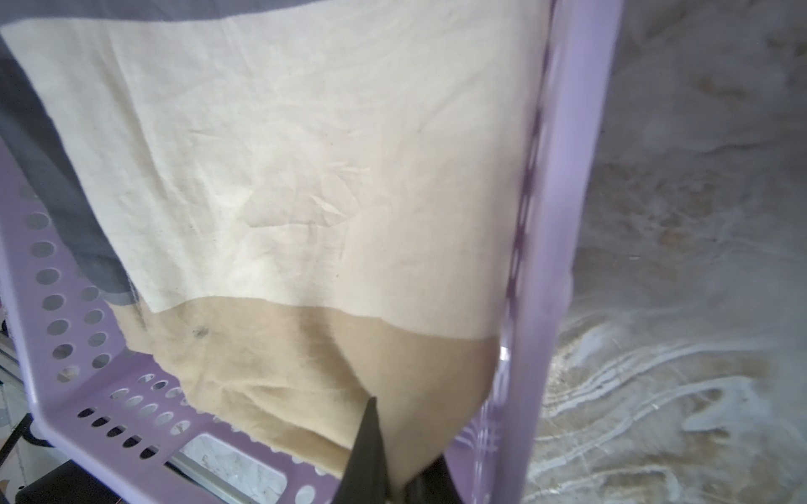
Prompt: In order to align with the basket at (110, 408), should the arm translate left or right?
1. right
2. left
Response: 2.

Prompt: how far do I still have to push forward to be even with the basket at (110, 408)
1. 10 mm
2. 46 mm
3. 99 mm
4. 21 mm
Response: 2.

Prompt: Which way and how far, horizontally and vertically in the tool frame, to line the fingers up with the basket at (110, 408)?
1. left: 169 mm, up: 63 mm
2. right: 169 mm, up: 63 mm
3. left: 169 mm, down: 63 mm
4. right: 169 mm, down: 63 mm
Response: 3.

